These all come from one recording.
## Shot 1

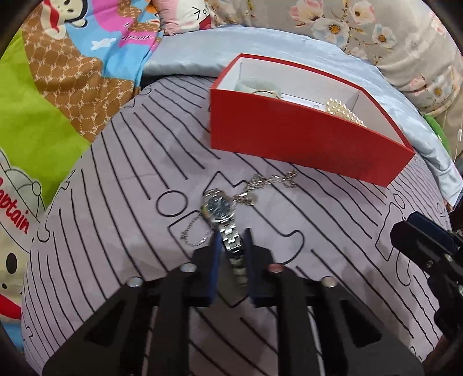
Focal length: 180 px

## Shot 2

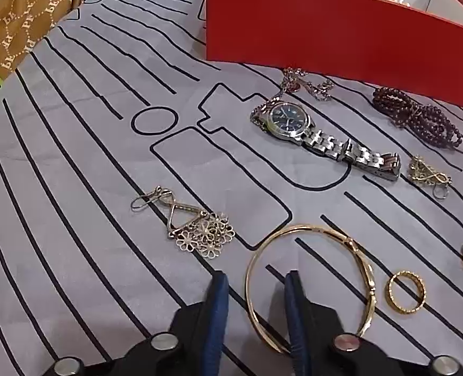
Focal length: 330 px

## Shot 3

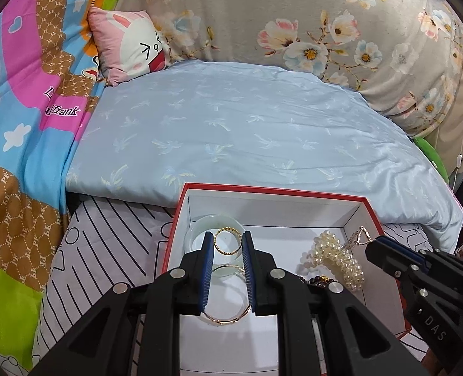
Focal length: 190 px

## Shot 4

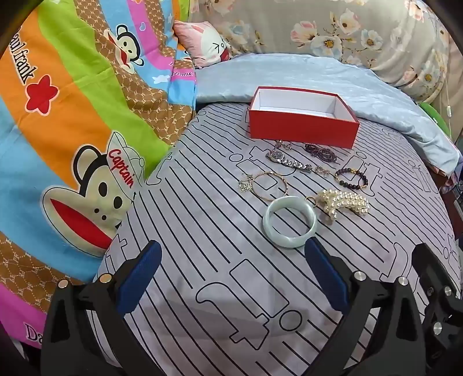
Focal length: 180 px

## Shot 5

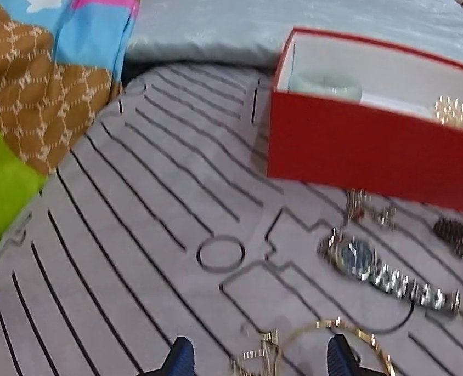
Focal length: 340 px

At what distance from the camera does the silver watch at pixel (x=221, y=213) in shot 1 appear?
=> 13.3 cm from the camera.
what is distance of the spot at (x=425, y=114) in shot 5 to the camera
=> It's roughly 31.5 cm from the lens.
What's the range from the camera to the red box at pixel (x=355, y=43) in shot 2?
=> Around 18.9 cm.
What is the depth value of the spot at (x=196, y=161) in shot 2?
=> Looks like 16.3 cm.
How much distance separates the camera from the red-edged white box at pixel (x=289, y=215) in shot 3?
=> Around 22.5 cm.
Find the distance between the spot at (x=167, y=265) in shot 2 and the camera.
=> Depth: 13.1 cm.
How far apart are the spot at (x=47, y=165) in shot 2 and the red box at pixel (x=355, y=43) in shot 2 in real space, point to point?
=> About 20.0 cm.
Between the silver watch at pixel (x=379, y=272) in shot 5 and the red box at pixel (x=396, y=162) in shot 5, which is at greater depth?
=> The red box is the more distant one.
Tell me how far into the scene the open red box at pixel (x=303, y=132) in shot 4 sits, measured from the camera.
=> I'd say 32.3 cm.
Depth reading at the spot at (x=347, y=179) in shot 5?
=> Its depth is about 21.5 cm.
